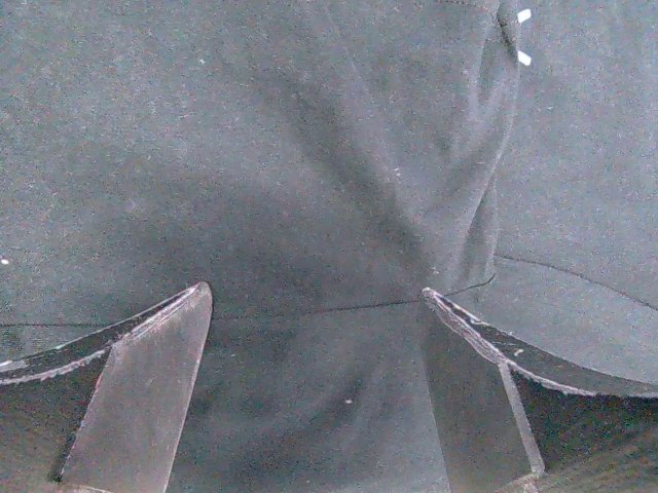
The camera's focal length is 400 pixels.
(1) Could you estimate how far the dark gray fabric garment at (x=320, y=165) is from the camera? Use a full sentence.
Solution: The distance between the lens and the dark gray fabric garment at (x=320, y=165) is 6.3 inches.
